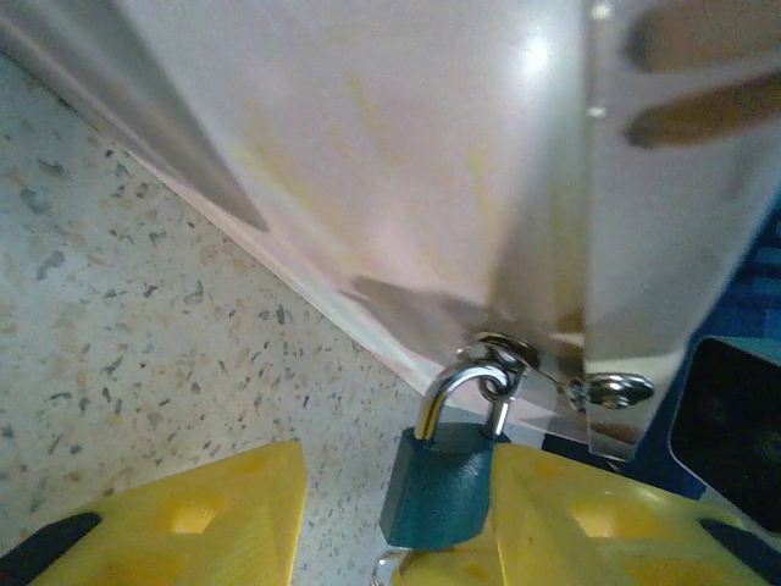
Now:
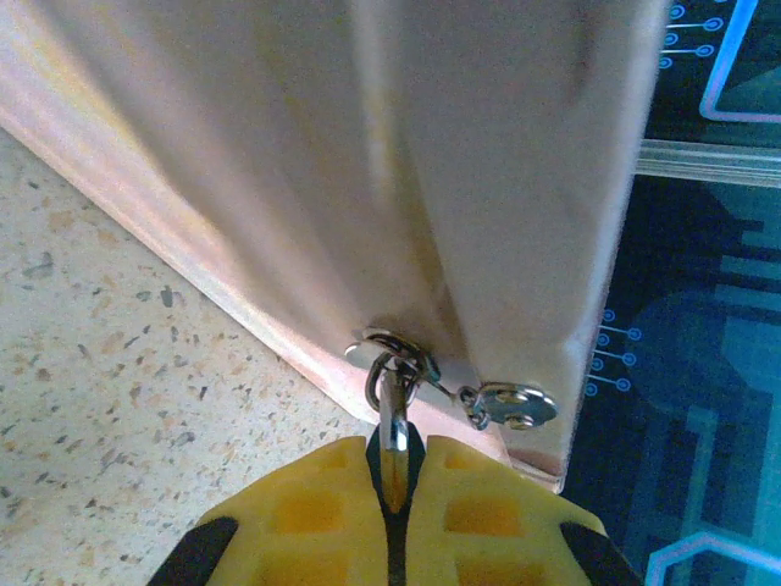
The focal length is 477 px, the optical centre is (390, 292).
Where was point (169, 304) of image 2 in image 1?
[281, 321]
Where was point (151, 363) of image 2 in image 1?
[269, 375]
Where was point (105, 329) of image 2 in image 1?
[237, 346]
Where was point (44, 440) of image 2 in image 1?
[196, 445]
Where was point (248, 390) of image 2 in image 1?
[339, 397]
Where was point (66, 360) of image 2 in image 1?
[211, 375]
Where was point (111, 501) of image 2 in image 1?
hidden
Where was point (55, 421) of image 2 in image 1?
[203, 428]
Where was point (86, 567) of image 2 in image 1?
hidden
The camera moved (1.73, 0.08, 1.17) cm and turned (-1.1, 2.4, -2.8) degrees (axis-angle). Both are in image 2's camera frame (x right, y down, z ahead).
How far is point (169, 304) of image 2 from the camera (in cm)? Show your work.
Match in image 1: (281, 321)
Lens distortion: small
Corrected for the turn = (281, 321) rotated by (1.1, -2.4, 2.8) degrees = (259, 306)
Parallax in x = 259 − 169 = 90 px
Pixels from centre = 259 − 390 = -131 px
Depth = (focal length × move right − pixels from centre × move ahead) / parallax = (477 × 1.73 − (-131) × 1.17) / 90 = (825.21 − (-153.27)) / 90 = 978.48 / 90 = 10.9 cm
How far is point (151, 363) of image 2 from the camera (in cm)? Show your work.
Match in image 1: (269, 375)
Lens distortion: small
Corrected for the turn = (269, 375) rotated by (1.1, -2.4, 2.8) degrees = (244, 360)
Parallax in x = 244 − 151 = 93 px
Pixels from centre = 244 − 390 = -146 px
Depth = (focal length × move right − pixels from centre × move ahead) / parallax = (477 × 1.73 − (-146) × 1.17) / 93 = (825.21 − (-170.82)) / 93 = 996.03 / 93 = 10.7 cm
